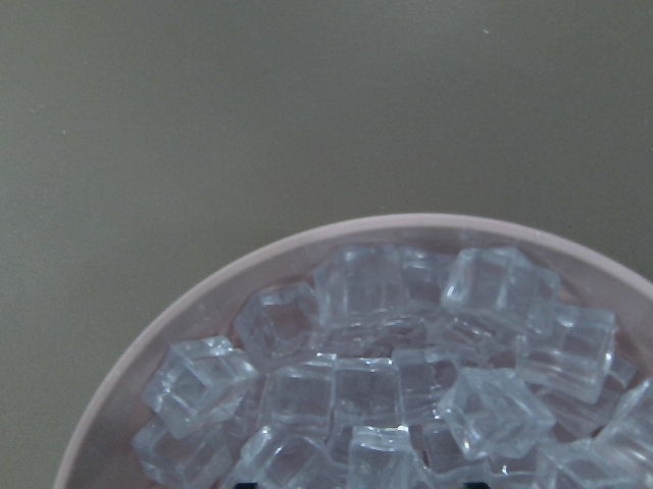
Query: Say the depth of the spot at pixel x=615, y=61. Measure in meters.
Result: 0.216 m.
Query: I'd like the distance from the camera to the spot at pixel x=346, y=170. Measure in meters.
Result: 0.222 m.
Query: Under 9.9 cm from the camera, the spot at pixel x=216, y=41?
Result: No.
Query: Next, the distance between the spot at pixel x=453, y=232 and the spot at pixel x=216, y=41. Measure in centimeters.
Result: 16.5 cm.
